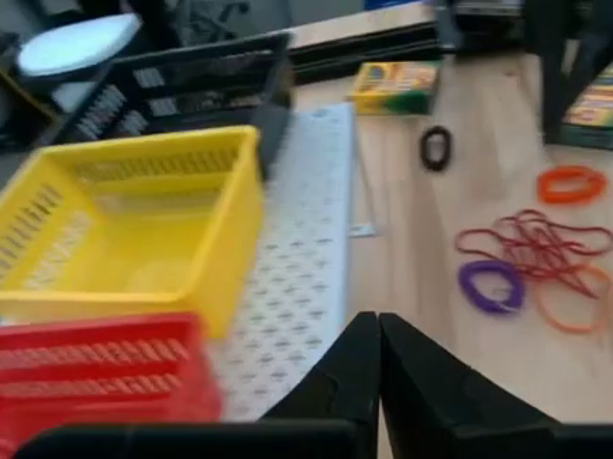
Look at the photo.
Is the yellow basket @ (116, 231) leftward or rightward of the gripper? left
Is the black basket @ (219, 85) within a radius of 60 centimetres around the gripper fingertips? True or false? true
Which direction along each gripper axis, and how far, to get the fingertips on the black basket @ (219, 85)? 10 centimetres left, then 6 centimetres up, then 27 centimetres forward
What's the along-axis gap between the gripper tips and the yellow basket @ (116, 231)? 20 centimetres
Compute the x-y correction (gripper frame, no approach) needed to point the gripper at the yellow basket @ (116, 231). 16 centimetres left, then 3 centimetres down
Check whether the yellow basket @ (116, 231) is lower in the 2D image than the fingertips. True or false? false
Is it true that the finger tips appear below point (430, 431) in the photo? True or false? false
